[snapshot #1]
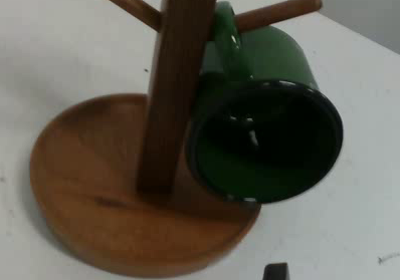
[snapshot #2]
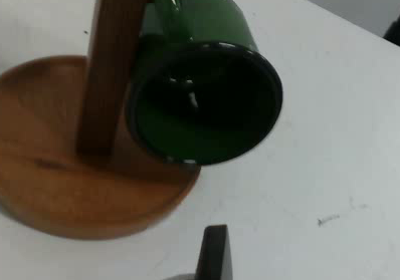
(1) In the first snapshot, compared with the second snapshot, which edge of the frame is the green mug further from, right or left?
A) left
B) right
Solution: A)
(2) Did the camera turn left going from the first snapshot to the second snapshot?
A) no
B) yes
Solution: A)
